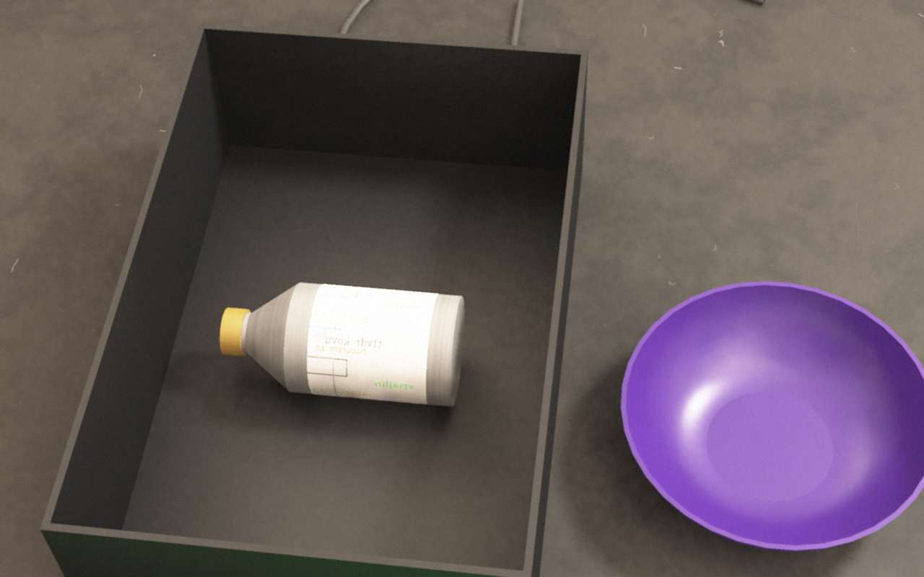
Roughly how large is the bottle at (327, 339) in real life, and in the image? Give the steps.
Physical size ~ 15.2 cm
Edge pixels: (220, 331), (462, 351)
Size in the image = sqrt((462 - 220)**2 + (351 - 331)**2) = 243 px
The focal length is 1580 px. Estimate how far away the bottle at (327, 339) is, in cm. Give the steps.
Depth = focal length * physical size / size in the image = 1580 * 15.2 / 243 = 98.8 cm
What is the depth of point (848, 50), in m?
1.191
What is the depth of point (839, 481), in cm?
96.7
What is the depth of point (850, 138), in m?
1.138
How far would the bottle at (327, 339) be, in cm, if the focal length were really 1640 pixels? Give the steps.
Depth = focal length * physical size / size in the image = 1640 * 15.2 / 243 = 102.6 cm
